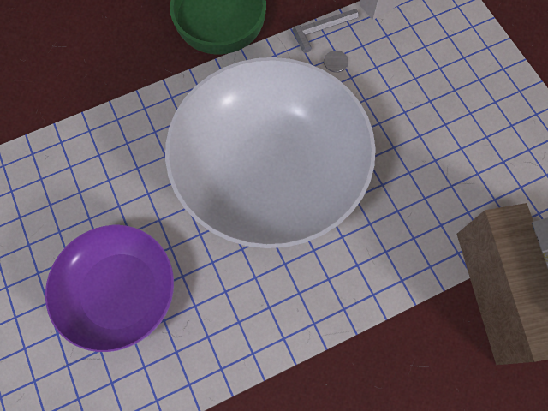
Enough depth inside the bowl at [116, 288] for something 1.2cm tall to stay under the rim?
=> Yes
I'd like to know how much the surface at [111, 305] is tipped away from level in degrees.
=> 0 degrees
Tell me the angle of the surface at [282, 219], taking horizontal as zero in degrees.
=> 30 degrees
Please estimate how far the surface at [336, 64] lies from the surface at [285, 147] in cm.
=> 9.6cm
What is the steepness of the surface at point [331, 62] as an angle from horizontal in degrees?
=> 0 degrees
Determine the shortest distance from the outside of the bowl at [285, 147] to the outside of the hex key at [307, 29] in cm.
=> 5.0cm
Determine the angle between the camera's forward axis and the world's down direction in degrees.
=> 19 degrees
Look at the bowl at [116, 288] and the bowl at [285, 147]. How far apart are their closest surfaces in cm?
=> 3.4cm
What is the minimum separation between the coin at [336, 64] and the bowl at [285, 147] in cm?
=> 4.5cm
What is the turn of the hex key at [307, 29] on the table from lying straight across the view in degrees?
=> 21 degrees
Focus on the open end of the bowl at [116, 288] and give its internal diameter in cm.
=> 9.1cm
